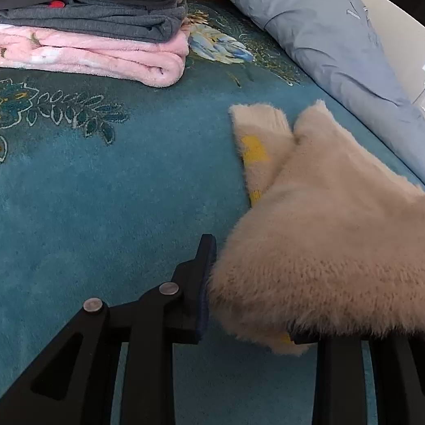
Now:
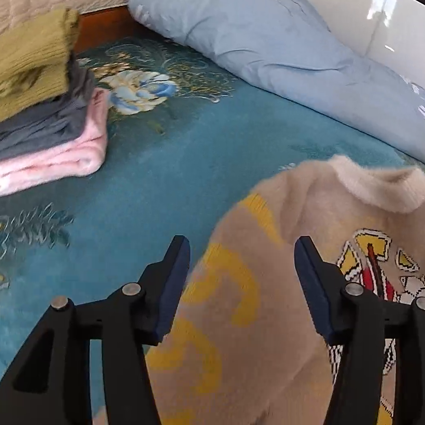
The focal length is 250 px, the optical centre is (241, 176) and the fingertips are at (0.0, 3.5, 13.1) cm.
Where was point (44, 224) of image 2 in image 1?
[84, 111]
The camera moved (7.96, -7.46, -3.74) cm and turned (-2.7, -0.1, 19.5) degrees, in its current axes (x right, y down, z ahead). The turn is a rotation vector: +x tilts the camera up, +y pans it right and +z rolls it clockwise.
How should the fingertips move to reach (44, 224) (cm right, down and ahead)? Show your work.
Same point in image 1: (84, 111)
Lens distortion: too large to triangulate
Depth by eye: about 22.7 cm
Right of the camera: about -23.6 cm
Down from the camera: about 5.7 cm
From the fingertips = (right, down, depth) - fingertips = (-23.6, 5.7, 22.7) - (0.0, 3.5, 13.1) = (-23.6, 2.2, 9.6) cm
Is that point where the fingertips would close? no
